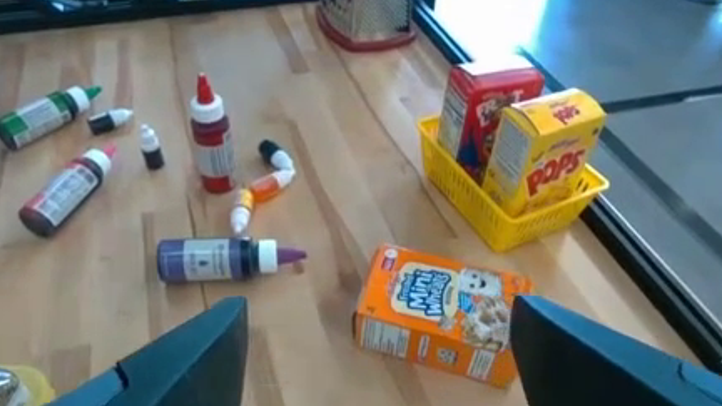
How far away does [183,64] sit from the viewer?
27.57 inches

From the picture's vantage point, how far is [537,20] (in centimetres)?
278.2

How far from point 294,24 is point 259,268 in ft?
1.548

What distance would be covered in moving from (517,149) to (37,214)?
0.403m

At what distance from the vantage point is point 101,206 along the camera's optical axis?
20.00 inches

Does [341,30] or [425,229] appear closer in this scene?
[425,229]

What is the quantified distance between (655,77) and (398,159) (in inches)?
90.54

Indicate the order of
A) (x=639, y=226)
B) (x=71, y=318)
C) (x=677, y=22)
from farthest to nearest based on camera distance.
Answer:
(x=677, y=22) → (x=639, y=226) → (x=71, y=318)

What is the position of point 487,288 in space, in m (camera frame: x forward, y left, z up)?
(0.407, -0.094, -0.064)

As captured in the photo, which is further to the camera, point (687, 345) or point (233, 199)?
point (233, 199)

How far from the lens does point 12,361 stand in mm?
386

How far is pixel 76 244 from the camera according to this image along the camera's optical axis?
0.471 metres

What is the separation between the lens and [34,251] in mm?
462

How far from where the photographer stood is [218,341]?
0.271 feet

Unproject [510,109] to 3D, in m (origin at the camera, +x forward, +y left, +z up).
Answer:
(0.431, -0.116, 0.072)

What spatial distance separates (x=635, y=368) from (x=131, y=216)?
1.631 ft

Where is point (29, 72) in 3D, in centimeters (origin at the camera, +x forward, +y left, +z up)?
(67.3, 41.8, 16.4)

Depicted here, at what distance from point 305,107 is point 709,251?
5.143 feet

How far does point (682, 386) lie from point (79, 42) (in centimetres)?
82.2

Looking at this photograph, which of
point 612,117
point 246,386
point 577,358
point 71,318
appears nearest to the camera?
point 577,358

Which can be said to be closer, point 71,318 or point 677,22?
point 71,318

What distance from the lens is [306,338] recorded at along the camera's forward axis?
16.39 inches

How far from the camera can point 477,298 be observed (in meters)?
0.399
